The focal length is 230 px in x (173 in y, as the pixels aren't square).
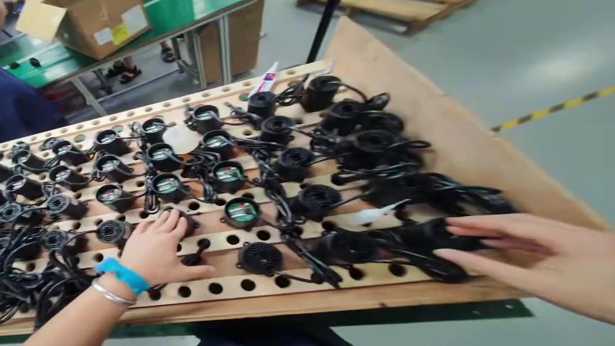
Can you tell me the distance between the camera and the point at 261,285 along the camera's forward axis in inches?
14.41

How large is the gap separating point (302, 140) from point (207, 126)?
0.646ft

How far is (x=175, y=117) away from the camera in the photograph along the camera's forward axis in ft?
1.773

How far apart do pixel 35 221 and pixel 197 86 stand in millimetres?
1726

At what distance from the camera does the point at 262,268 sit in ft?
1.051

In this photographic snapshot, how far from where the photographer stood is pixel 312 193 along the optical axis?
0.416 metres

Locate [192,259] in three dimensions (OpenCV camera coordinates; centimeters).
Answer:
(-16.6, 19.6, 34.7)

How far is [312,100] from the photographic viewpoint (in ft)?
1.968

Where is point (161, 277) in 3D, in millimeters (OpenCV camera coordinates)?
(-146, 162, 216)

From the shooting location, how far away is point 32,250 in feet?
0.838

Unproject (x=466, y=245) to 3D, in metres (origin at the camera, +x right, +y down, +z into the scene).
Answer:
(0.163, 0.117, 0.395)

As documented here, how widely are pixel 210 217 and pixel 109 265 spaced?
23.8 centimetres

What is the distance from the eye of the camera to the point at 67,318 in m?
0.119

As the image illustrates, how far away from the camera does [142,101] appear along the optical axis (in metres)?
1.603

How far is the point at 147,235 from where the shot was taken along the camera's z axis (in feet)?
0.814
